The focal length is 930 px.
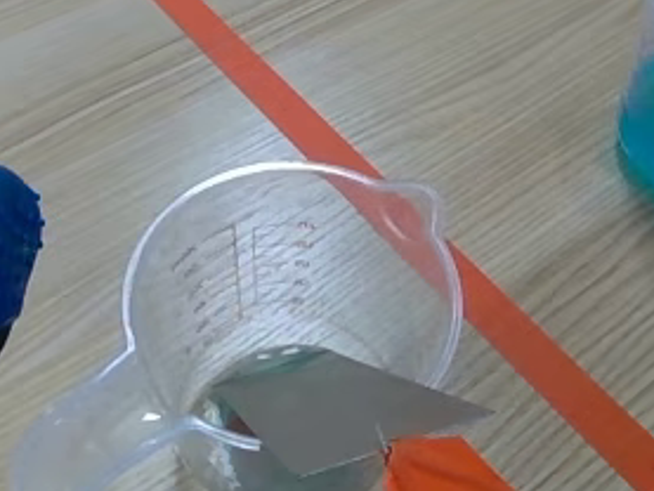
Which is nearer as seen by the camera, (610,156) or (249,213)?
(249,213)

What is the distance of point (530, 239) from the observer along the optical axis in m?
0.384

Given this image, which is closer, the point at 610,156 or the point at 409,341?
the point at 409,341

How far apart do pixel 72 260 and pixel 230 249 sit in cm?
9.5

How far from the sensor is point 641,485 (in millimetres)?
325

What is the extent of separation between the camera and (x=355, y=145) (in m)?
0.415

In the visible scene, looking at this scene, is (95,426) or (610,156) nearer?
(95,426)

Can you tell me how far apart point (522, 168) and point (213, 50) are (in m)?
0.160

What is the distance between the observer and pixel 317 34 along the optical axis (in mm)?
456

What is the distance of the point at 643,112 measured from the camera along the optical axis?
376 mm

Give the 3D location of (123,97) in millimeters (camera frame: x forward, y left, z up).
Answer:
(430, 95, 69)

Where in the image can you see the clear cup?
[279, 336]

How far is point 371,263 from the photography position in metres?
0.311

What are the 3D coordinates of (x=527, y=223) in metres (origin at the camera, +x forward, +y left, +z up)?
(0.389, -0.084, 0.010)

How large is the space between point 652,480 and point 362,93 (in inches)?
8.26

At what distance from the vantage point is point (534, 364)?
35.2cm

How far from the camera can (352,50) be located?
17.70 inches

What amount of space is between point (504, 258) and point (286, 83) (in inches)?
5.30
